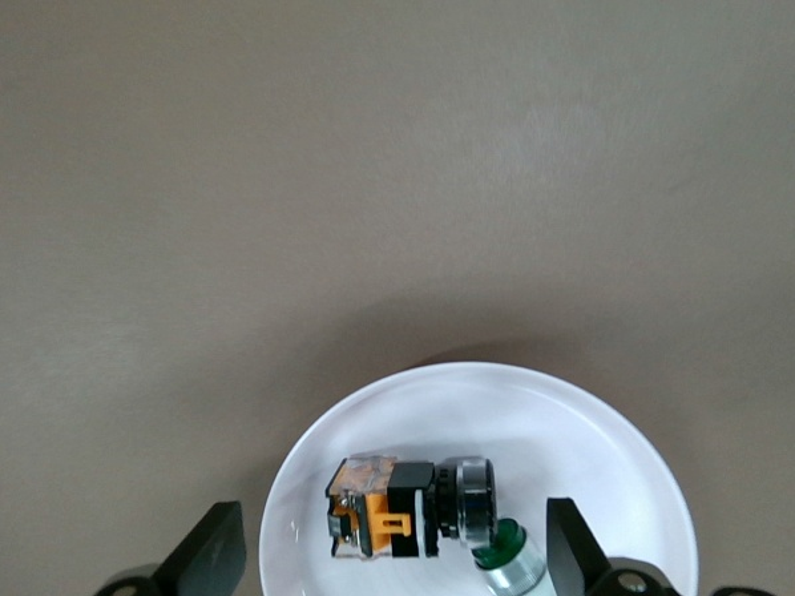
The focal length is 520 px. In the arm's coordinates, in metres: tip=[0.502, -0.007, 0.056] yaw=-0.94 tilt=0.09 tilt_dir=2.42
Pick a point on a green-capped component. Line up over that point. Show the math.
Green-capped component: pixel (509, 563)
Spot straight below the gripper: (414, 440)
Error right in the picture ~ 0.039 m
Error up in the picture ~ -0.046 m
Picture right, in the arm's axes = (cos(yaw), sin(yaw)) = (cos(-0.94), sin(-0.94)) = (0.590, -0.808)
Picture up, in the arm's axes = (-sin(yaw), cos(yaw)) = (0.808, 0.590)
Move = error right * picture right + error up * picture up = 0.039 * (0.590, -0.808) + (-0.046) * (0.808, 0.590) = (-0.014, -0.059) m
Target = tip + move = (0.502, -0.007) + (-0.014, -0.059) = (0.488, -0.066) m
Distance to move = sqrt((-0.014)**2 + (-0.059)**2) = 0.061 m
Already lined up (within 0.02 m)? 0.061 >= 0.02, so no
